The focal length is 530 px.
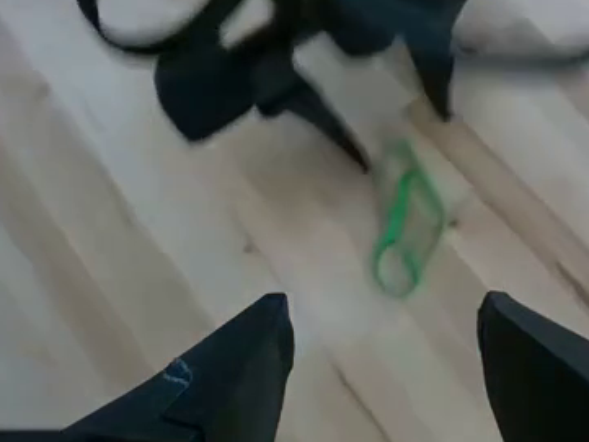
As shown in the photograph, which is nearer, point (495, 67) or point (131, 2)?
point (495, 67)

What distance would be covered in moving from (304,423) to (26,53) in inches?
11.80

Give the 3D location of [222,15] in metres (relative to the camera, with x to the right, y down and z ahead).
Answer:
(-0.032, -0.094, 0.249)

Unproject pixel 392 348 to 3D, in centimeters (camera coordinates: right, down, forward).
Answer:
(5.5, 7.1, 29.1)

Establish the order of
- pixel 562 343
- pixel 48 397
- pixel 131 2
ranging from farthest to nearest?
pixel 131 2 → pixel 48 397 → pixel 562 343

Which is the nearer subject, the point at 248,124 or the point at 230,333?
the point at 230,333

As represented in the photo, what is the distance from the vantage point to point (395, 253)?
0.302 m

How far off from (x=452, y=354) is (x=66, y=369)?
0.731ft

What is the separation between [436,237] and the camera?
300 mm

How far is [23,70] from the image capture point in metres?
0.369

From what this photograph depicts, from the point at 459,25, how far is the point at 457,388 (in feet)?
0.720

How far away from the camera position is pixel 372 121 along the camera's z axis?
321 millimetres

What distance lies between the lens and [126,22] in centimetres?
36.4

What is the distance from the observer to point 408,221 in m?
0.305

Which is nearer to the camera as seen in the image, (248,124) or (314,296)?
(314,296)

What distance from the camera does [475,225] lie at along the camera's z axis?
0.977 feet

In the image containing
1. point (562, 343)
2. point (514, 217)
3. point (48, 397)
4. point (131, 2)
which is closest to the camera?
point (562, 343)

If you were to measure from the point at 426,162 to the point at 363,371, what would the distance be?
126 mm

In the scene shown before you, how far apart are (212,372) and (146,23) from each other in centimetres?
33.8

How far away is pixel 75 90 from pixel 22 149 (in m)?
0.051

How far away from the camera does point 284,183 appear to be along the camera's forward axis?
12.68 inches

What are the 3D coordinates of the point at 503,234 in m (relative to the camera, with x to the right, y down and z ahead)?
(0.120, 0.007, 0.294)

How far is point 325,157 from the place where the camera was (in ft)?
1.055
